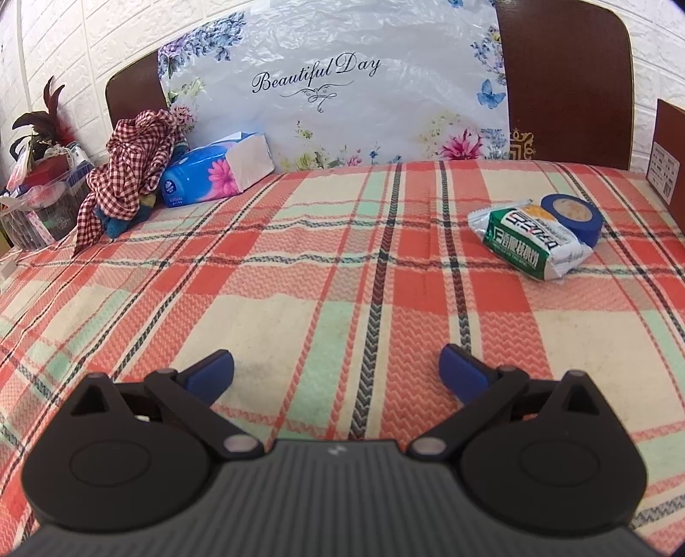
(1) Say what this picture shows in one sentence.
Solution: A gripper with two open jaws is over a plaid-covered surface with a small green and white packet, a blue tape roll and some other items towards the back.
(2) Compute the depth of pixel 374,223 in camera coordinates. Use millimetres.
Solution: Close to 249 millimetres.
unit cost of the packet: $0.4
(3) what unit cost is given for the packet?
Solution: $0.4
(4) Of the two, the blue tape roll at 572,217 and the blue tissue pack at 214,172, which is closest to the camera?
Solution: That would be the blue tape roll.
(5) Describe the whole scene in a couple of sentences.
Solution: A black gripper with blue pads on its jaws is at the bottom of the view, over a red, cream and green plaid cloth. A green and white packet and a blue tape roll sit on the right, while a blue pack with a pink flower, a bunched checked cloth and a basket of odds and ends are on the left. Behind them is a dark brown board partly covered by a flowered plastic sheet, against a white brick-patterned wall.
